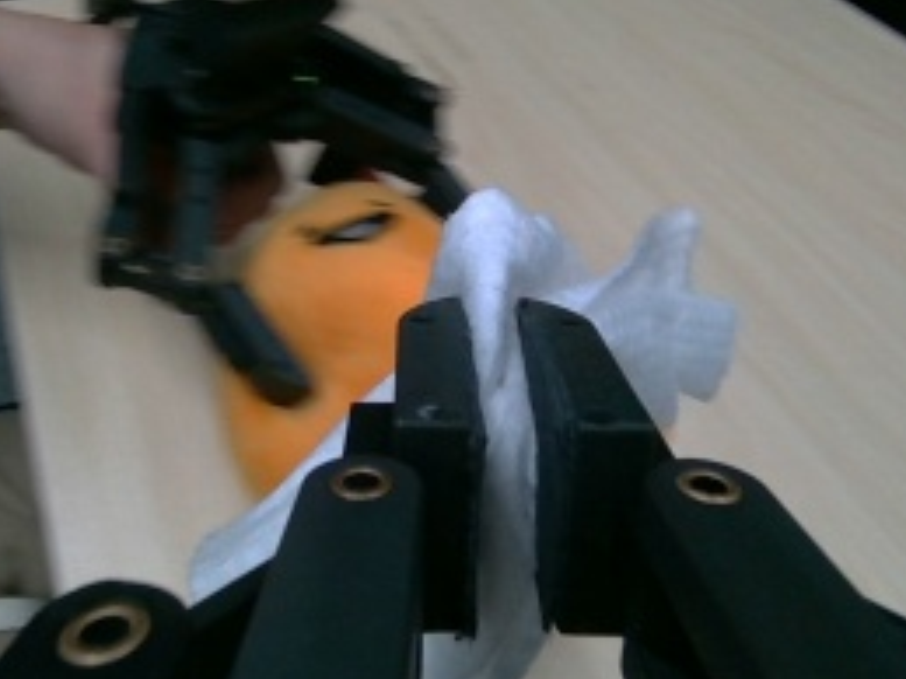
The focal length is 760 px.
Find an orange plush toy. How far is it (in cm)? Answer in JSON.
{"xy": [337, 264], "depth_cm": 22.7}
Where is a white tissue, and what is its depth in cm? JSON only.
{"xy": [508, 260], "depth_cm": 10.2}
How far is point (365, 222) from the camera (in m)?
0.24
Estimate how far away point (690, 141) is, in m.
0.44
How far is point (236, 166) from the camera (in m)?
0.25
